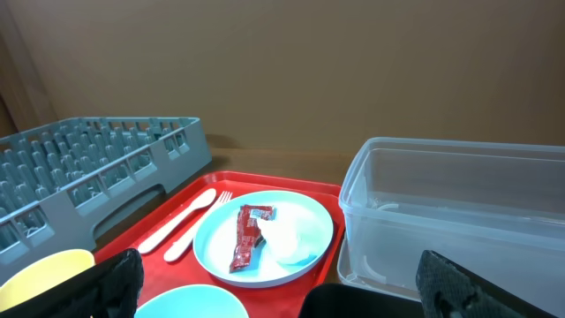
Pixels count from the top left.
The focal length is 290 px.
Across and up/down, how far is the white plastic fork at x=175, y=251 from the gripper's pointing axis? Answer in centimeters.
The alignment correction needed for the white plastic fork at x=175, y=251 in the end effector's frame is 14.1 cm left and 20.0 cm down.

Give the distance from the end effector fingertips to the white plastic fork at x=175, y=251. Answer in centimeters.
Distance from the claw tips to the white plastic fork is estimated at 33.0 cm.

